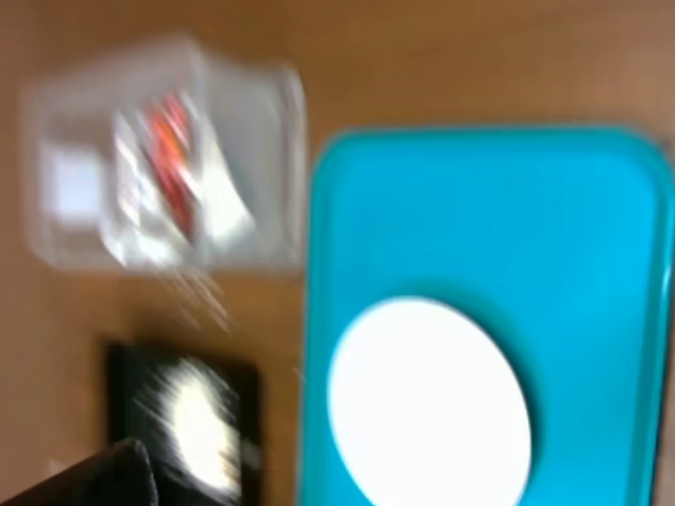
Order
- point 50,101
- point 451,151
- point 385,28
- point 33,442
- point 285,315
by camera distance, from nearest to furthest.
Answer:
1. point 451,151
2. point 385,28
3. point 285,315
4. point 50,101
5. point 33,442

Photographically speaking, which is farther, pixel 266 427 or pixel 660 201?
pixel 266 427

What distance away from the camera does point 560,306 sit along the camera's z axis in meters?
0.370

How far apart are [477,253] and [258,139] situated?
0.265m

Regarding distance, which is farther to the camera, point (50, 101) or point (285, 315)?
point (50, 101)

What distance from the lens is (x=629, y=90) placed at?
337 millimetres

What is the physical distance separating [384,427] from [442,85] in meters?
0.282

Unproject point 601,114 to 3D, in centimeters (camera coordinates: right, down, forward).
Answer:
(17.3, -9.1, 34.9)

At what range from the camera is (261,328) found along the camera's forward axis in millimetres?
583

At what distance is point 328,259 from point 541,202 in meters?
0.205

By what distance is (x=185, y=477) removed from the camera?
0.676 m

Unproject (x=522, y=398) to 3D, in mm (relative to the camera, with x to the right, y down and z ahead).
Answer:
(131, 103, 383)

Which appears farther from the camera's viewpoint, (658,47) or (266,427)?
(266,427)

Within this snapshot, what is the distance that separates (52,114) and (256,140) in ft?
0.904

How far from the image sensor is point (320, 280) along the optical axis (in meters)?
0.513

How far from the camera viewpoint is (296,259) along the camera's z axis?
539 mm

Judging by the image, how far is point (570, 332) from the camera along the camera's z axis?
1.198ft

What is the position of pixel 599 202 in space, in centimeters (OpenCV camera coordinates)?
(17.3, -3.3, 35.0)

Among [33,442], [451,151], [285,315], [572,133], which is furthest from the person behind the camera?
[33,442]

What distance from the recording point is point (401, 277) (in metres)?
0.460

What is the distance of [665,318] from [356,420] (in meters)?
0.268

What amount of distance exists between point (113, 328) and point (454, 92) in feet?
1.876

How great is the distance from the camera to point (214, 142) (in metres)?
0.577
